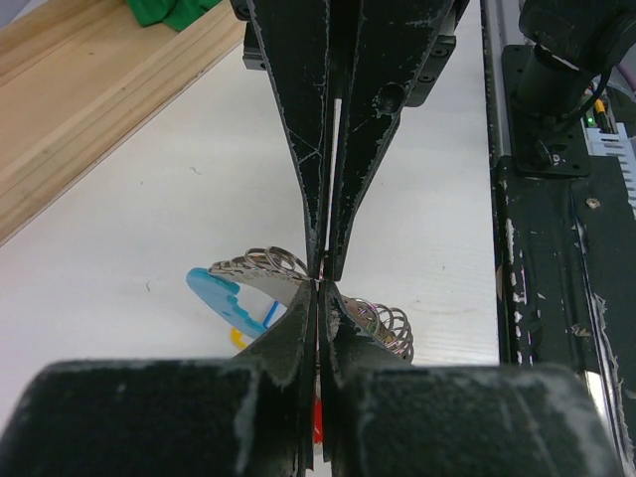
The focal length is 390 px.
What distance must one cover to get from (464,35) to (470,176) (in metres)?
0.234

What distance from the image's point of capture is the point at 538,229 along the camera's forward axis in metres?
0.350

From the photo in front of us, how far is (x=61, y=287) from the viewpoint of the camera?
35.6 cm

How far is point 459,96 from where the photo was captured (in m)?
0.445

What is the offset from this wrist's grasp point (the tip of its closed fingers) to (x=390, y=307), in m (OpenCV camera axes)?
(0.057, 0.039, 0.174)

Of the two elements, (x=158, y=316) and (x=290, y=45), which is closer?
(x=290, y=45)

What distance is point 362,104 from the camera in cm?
10.9

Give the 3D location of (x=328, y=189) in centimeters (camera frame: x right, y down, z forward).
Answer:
(0.1, -1.6, 13.1)

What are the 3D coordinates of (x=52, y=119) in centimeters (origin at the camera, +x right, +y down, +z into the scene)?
(-33.0, -14.3, 46.5)

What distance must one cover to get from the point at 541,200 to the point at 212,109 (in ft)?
1.217

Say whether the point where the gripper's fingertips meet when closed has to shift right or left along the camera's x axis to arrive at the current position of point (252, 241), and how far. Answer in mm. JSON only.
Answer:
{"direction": "left", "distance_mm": 65}

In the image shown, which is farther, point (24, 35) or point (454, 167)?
point (24, 35)

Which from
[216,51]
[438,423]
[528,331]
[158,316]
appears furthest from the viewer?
[216,51]

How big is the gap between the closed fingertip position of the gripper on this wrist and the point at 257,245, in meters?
0.224

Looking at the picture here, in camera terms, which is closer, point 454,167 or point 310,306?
point 310,306

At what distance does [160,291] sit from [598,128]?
47.1 cm

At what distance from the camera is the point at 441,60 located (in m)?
0.133

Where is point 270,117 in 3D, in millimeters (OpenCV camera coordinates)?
(-62, -138, 447)

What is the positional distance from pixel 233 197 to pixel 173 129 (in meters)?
0.130

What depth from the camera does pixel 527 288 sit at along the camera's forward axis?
0.324 meters

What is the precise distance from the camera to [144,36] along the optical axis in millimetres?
538

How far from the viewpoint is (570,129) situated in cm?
39.6

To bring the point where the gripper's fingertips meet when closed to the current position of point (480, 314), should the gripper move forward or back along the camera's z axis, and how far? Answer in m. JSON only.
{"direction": "forward", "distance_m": 0.169}

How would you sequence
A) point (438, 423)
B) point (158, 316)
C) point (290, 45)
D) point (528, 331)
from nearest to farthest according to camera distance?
point (438, 423) → point (290, 45) → point (528, 331) → point (158, 316)

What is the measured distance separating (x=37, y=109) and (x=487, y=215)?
53.9 cm

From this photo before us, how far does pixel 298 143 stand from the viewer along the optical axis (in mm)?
120

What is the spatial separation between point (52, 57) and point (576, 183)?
26.15 inches
